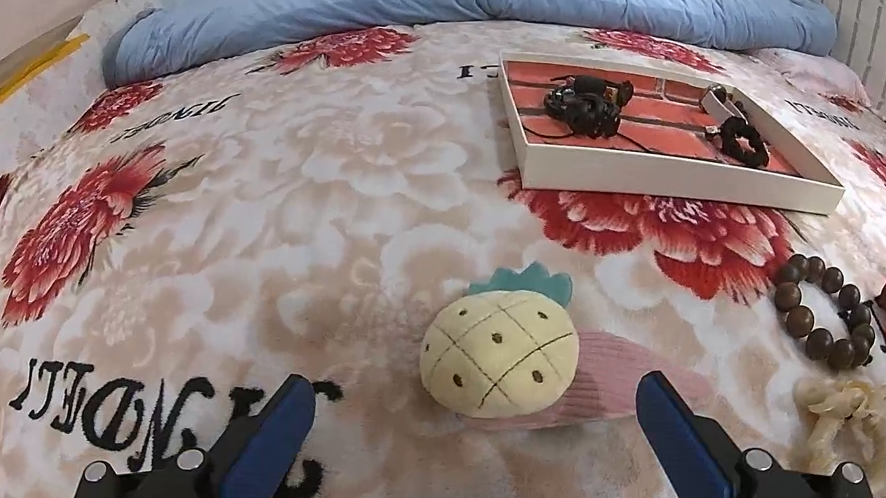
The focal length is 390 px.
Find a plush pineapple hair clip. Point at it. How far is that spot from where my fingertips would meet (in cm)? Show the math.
Where the fingertips would meet: pixel (472, 370), depth ≈ 13.1 cm
Plush pineapple hair clip: pixel (498, 356), depth ≈ 12.9 cm
Forward = object depth - fingertip depth = 12.9 - 13.1 = -0.2 cm
Right of the fingertips ≈ 0.9 cm
Down from the fingertips ≈ -0.5 cm
Straight-line distance = √(forward² + right² + down²) = √((-0.2)² + 0.9² + (-0.5)²) = 1.0 cm
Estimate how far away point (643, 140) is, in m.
0.322
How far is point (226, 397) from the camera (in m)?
0.147
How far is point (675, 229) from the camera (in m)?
0.240
